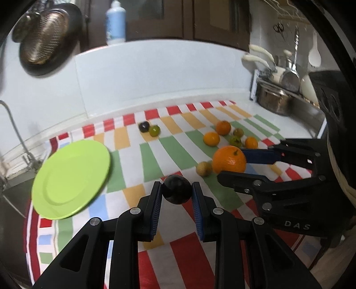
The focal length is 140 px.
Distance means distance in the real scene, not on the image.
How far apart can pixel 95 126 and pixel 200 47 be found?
44.1cm

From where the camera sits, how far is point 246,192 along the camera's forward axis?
0.355 ft

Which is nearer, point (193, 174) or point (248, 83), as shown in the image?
point (193, 174)

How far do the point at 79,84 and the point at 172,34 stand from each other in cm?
35.6

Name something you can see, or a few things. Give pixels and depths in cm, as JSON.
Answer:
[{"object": "pale yellowish fruit", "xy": [204, 169], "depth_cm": 22.7}, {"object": "small black fruit", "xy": [177, 189], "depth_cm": 11.0}, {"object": "lime-green plate", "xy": [71, 179], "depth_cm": 21.9}, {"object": "checked cloth", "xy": [156, 160], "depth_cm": 27.0}, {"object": "dish rack", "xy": [255, 85], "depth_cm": 53.3}]

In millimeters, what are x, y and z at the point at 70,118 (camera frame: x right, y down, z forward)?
(-335, -102, 329)

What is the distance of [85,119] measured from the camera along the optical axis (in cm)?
34.9

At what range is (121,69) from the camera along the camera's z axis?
322 millimetres

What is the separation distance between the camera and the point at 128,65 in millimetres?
325

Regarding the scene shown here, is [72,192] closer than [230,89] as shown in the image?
Yes

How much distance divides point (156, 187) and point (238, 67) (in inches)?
24.39

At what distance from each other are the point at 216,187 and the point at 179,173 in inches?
2.72

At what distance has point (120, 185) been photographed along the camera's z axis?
0.725 feet

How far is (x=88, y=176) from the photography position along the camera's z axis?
226mm

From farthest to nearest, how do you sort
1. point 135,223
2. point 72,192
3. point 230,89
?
point 230,89
point 72,192
point 135,223

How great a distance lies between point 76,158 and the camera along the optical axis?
264 millimetres

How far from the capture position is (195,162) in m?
0.264

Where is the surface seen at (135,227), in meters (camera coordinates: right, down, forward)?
(-0.023, 0.044, 0.067)
